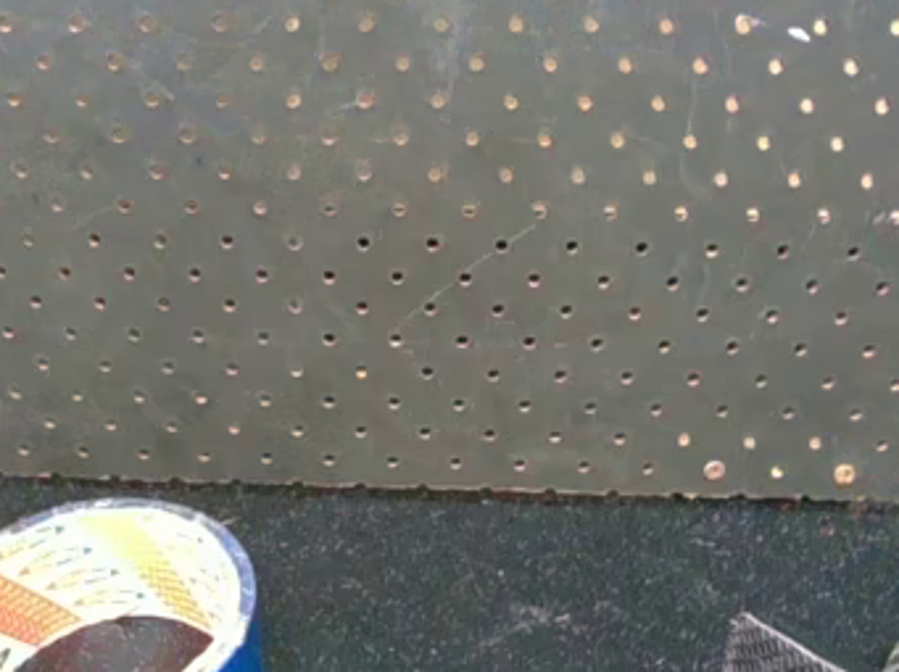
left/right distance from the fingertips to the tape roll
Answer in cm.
8.6 left
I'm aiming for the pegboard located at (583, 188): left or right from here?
right
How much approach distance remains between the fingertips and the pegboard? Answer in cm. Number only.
22.5
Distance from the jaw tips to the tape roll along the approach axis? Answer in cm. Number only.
14.5
